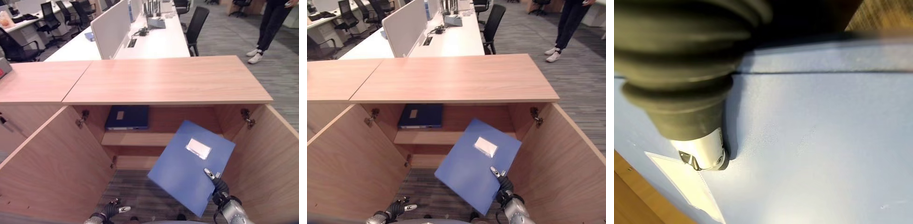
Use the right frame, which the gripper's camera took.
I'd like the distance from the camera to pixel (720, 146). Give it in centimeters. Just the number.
11.0
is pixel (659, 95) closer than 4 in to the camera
Yes
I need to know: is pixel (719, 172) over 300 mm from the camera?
No
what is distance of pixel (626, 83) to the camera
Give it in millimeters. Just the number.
66
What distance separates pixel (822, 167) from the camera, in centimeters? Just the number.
9.0
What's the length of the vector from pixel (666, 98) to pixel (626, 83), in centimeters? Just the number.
2.2
